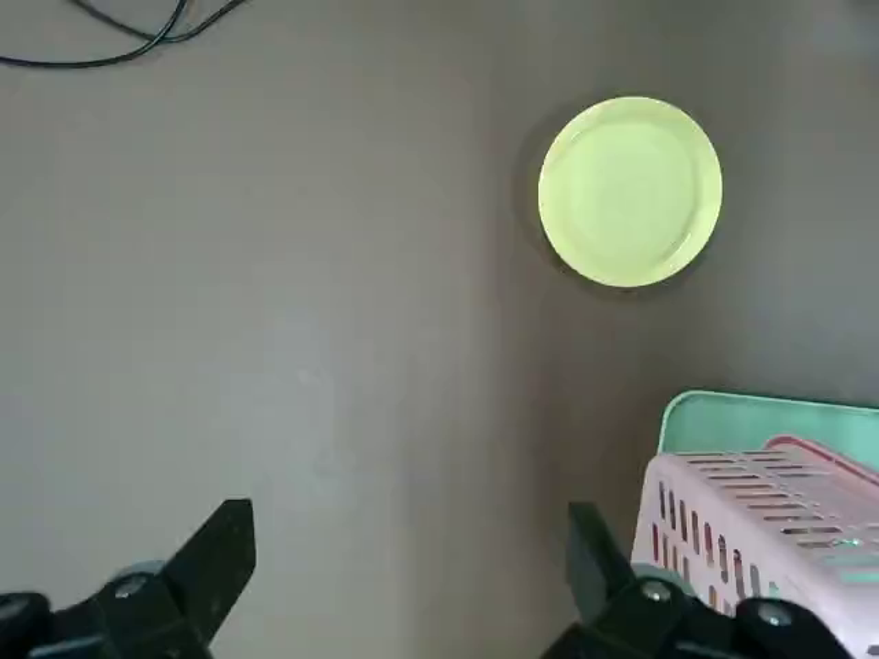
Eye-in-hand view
Measure how far the basket seen at (779, 521) sits above or below the gripper's centerline in the wrist view. Give it in cm.

down: 8.7

How far off is the basket seen at (779, 521) from whoever took this picture? Give it in cm. Leave out the unit.

33.1

In order to align with the basket seen at (779, 521), should the arm translate left or right?

right

